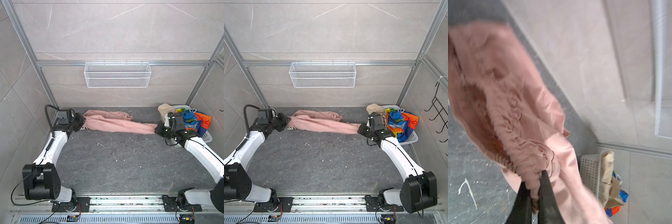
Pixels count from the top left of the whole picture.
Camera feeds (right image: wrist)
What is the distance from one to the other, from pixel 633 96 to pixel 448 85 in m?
0.548

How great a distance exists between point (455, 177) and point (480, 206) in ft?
0.284

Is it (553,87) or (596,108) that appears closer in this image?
(553,87)

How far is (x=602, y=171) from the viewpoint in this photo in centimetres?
60.2

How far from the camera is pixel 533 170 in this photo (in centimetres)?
8.5

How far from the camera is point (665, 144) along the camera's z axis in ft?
2.452

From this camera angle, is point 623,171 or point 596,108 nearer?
point 596,108

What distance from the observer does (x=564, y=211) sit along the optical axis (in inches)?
8.71

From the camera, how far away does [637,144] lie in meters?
0.835

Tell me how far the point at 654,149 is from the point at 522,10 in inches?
35.55

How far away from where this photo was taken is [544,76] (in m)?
0.443

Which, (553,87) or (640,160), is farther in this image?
(640,160)

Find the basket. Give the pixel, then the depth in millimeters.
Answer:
[589, 168], 647 millimeters

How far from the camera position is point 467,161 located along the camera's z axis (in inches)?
8.98

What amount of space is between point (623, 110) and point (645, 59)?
0.248 m

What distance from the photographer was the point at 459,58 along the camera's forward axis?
197mm

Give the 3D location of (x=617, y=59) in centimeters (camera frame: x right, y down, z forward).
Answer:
(15.8, -14.1, 40.6)

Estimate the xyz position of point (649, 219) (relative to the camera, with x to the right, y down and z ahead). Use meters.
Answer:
(0.413, 0.479, 0.737)

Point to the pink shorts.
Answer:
(495, 92)
